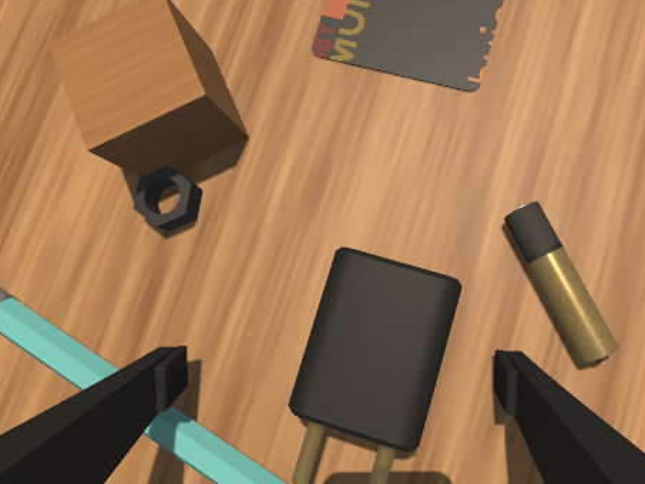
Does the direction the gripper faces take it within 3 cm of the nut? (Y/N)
N
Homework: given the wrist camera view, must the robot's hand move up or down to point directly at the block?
up
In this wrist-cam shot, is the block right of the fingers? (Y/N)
N
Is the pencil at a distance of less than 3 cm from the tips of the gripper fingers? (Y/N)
N
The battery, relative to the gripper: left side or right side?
right
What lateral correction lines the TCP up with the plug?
right 0.9 cm
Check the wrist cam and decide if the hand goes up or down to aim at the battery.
up
